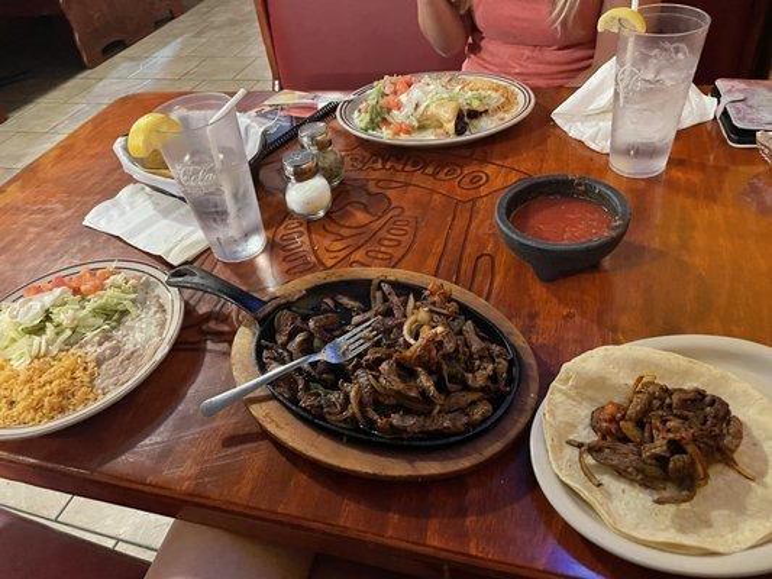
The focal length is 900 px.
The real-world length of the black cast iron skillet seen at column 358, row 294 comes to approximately 14.6 in.
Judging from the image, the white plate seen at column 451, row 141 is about 11.1 in long.
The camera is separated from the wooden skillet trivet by 30.5 in.
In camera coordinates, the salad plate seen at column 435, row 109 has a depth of 48.8 in.
